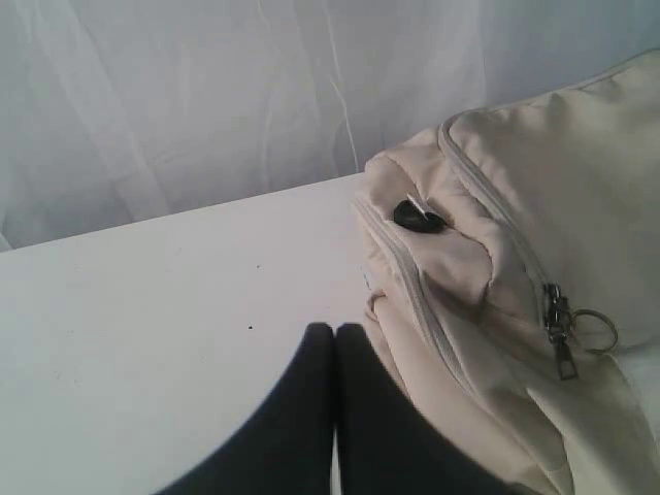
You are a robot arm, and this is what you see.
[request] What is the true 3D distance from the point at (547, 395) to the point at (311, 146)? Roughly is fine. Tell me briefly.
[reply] The estimated distance from the point at (311, 146) to the point at (547, 395) is 58 centimetres.
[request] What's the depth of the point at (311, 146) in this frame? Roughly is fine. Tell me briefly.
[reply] The z-distance from the camera to the point at (311, 146) is 81 centimetres.
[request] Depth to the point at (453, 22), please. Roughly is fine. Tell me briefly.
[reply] The z-distance from the camera to the point at (453, 22) is 73 centimetres.
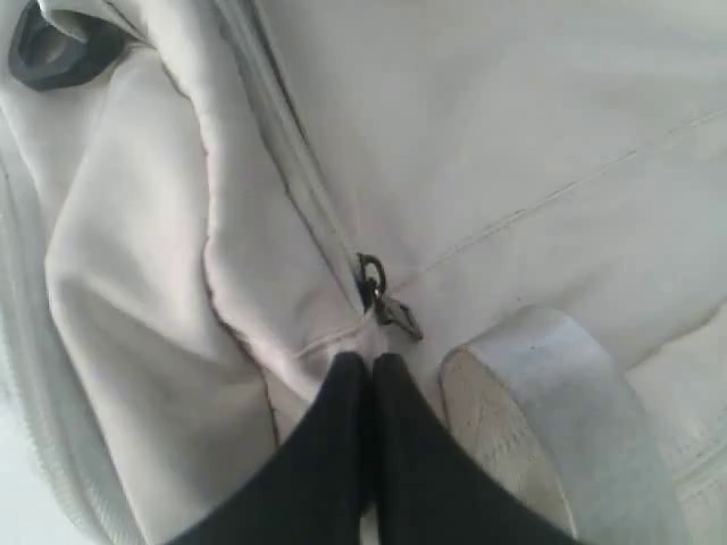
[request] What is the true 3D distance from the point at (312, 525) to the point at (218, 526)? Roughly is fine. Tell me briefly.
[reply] The estimated distance from the point at (218, 526) to the point at (312, 525) is 1 centimetre.
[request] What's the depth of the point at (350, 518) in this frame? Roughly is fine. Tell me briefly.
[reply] The z-distance from the camera to the point at (350, 518) is 6 centimetres.
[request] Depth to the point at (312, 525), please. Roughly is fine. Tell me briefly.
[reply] The z-distance from the camera to the point at (312, 525) is 6 centimetres.
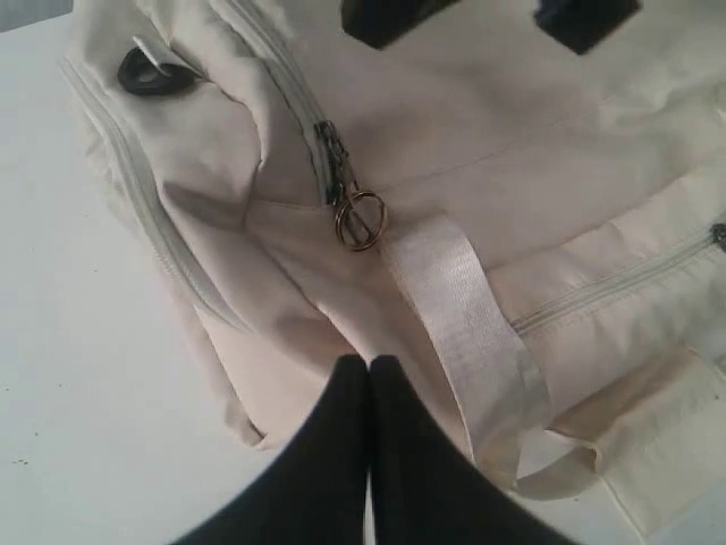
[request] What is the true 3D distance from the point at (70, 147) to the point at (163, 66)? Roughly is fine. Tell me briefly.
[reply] The estimated distance from the point at (163, 66) to the point at (70, 147) is 26 centimetres.
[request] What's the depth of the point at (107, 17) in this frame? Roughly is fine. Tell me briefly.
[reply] The z-distance from the camera to the point at (107, 17) is 28 centimetres.
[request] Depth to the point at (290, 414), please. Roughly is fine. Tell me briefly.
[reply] The z-distance from the camera to the point at (290, 414) is 31 centimetres.
